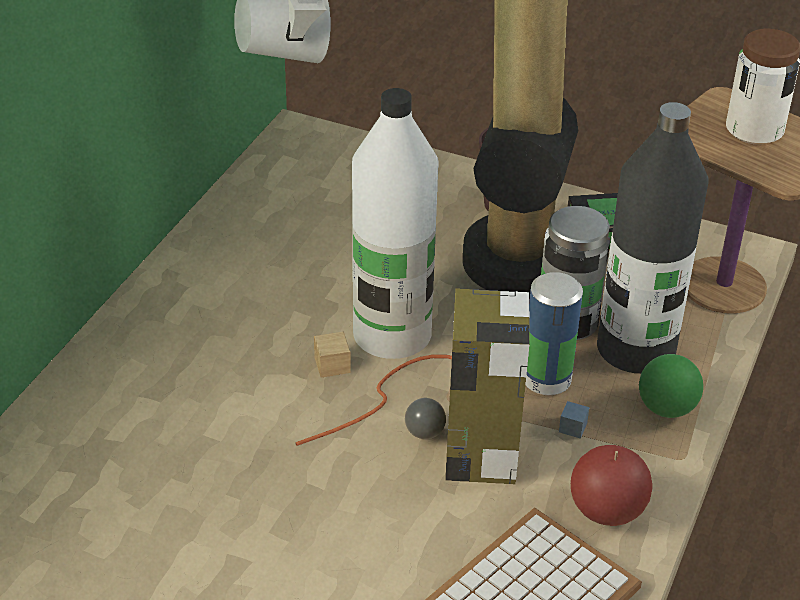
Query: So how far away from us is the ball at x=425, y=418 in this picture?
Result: Approximately 1.48 m.
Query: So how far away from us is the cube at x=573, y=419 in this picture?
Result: Approximately 1.50 m.
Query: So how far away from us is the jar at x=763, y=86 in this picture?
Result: Approximately 1.51 m.
